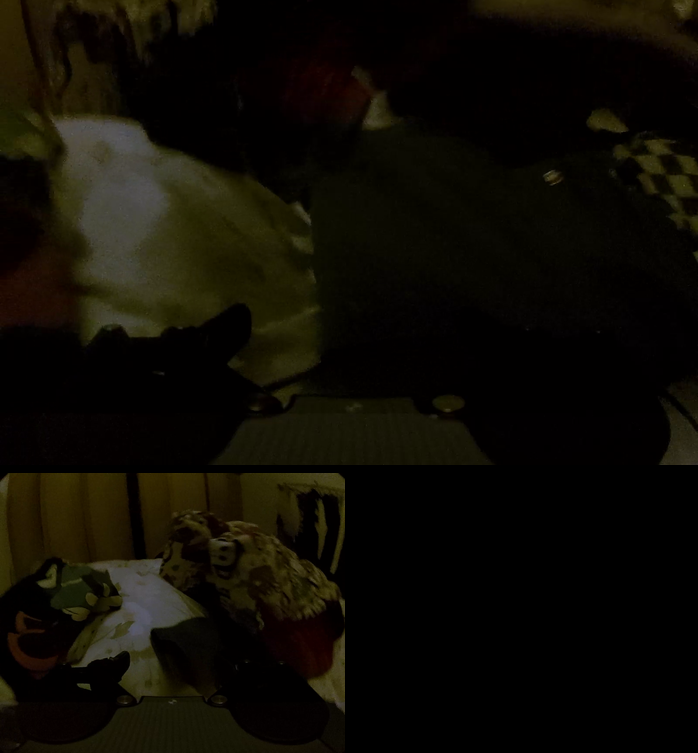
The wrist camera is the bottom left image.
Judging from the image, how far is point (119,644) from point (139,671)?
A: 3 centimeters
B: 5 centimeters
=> B
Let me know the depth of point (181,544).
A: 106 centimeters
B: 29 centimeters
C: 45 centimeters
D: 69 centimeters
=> B
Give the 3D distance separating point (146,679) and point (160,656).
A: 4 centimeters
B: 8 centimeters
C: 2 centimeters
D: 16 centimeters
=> A
